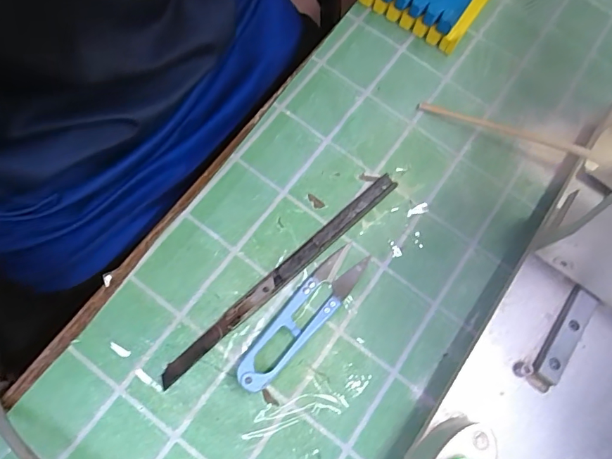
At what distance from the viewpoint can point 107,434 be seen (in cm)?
23.3

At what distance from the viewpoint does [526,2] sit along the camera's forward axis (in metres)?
0.350

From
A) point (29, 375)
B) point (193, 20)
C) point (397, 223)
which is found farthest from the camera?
point (193, 20)

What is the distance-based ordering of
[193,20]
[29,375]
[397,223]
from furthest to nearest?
[193,20] → [397,223] → [29,375]

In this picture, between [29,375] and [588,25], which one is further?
[588,25]

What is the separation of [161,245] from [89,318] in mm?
55

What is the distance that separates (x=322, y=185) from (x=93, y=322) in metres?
0.156

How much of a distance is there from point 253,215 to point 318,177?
0.049 metres

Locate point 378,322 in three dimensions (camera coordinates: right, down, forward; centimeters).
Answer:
(4.3, 5.5, 26.7)

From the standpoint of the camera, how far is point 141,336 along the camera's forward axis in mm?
250

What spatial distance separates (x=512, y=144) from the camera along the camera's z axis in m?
0.313

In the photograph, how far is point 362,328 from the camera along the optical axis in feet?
0.869

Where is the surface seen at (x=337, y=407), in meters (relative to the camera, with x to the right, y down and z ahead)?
(0.017, 0.098, 0.248)

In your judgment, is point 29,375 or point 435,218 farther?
point 435,218

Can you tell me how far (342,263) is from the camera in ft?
0.894

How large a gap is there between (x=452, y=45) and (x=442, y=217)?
131mm

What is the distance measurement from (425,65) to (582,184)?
0.132 m

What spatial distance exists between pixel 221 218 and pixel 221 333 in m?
0.069

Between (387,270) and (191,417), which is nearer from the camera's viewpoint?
(191,417)

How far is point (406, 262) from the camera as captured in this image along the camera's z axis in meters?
0.278

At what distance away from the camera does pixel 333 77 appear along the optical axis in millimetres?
317

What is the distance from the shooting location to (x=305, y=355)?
255 millimetres

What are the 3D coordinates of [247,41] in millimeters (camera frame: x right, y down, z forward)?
(-49, -158, 378)
